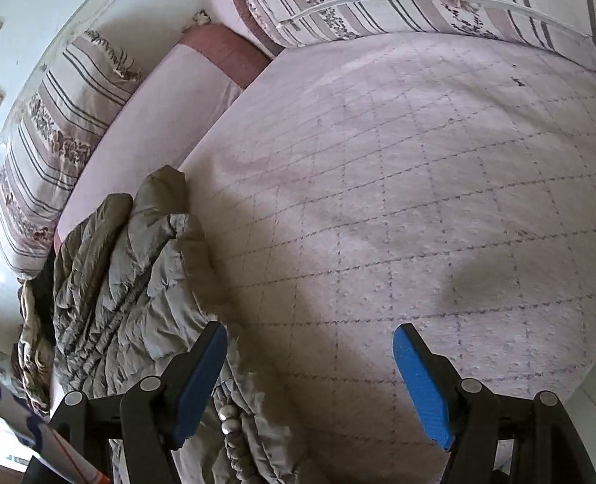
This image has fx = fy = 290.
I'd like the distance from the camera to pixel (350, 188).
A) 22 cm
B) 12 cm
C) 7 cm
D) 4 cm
A)
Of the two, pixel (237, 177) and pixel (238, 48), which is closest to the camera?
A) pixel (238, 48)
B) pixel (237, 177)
B)
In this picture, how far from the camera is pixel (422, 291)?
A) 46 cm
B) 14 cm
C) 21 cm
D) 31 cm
B)
